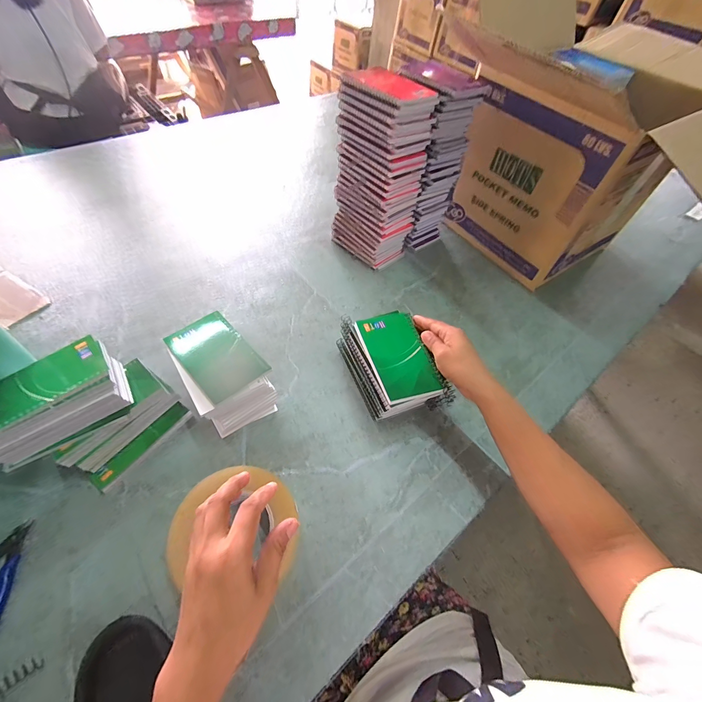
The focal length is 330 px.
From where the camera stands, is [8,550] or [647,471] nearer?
[8,550]

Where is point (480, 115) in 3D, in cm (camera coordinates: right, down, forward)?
(23.2, -42.3, 59.8)

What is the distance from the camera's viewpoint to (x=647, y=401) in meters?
1.64

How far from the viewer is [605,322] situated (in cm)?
64.6

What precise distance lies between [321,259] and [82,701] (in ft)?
2.19

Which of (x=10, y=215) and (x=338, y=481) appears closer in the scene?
(x=338, y=481)

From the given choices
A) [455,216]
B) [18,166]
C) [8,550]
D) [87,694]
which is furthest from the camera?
[18,166]

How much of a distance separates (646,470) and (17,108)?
3027 millimetres

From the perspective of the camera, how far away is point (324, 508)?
42.2cm

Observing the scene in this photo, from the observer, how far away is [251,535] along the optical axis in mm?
265

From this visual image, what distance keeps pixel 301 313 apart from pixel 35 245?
1.916 ft

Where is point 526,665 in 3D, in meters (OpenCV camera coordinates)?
(0.549, 0.981, 1.040)

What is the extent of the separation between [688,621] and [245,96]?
9.880ft

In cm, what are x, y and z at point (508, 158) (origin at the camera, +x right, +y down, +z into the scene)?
(28.1, -34.2, 59.3)

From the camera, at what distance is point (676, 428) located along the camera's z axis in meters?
1.60

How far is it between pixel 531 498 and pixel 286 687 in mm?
320

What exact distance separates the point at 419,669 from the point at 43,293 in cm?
81.3

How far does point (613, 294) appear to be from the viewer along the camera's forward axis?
2.272 feet

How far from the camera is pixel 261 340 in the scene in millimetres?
559

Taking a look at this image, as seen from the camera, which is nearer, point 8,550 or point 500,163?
point 8,550

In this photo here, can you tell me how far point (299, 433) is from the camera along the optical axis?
47.2 centimetres

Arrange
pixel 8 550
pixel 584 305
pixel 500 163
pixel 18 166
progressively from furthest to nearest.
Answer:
1. pixel 18 166
2. pixel 584 305
3. pixel 500 163
4. pixel 8 550

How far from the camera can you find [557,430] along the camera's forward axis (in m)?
1.59
